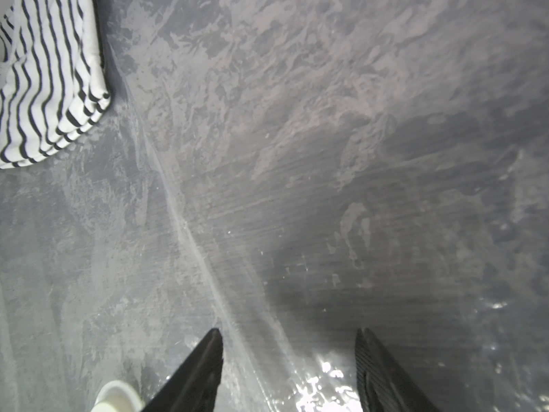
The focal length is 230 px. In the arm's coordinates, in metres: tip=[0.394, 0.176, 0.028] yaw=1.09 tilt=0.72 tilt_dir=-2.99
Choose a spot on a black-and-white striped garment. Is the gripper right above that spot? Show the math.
Black-and-white striped garment: pixel (42, 89)
Where the gripper would land: (308, 329)
Gap right in the picture ≈ -0.264 m
Gap up in the picture ≈ 0.166 m
Picture right, in the arm's axes = (cos(yaw), sin(yaw)) = (cos(1.09), sin(1.09)) = (0.462, 0.887)
Picture up, in the arm's axes = (-sin(yaw), cos(yaw)) = (-0.887, 0.462)
Move = gap right · picture right + gap up · picture up = -0.264 · (0.462, 0.887) + 0.166 · (-0.887, 0.462) = (-0.269, -0.157) m
Goal = tip + move = (0.394, 0.176) + (-0.269, -0.157) = (0.125, 0.019) m
Length of the move = √((-0.269)² + (-0.157)²) = 0.311 m
Lined up (within 0.02 m)? 0.311 ≥ 0.02, so no
